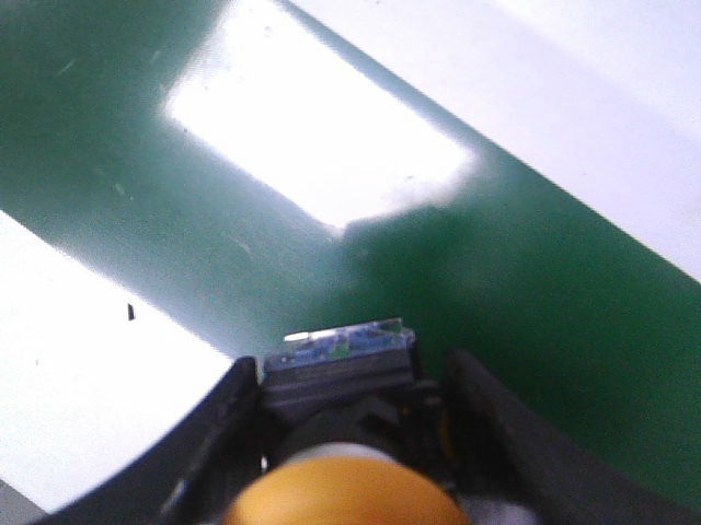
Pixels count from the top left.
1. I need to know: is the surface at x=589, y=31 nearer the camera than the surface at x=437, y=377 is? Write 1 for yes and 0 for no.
0
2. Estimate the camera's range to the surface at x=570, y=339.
226 millimeters
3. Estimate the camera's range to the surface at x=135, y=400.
318 millimeters
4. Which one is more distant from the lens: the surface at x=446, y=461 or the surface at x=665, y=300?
The surface at x=665, y=300
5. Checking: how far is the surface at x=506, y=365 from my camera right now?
229 millimeters
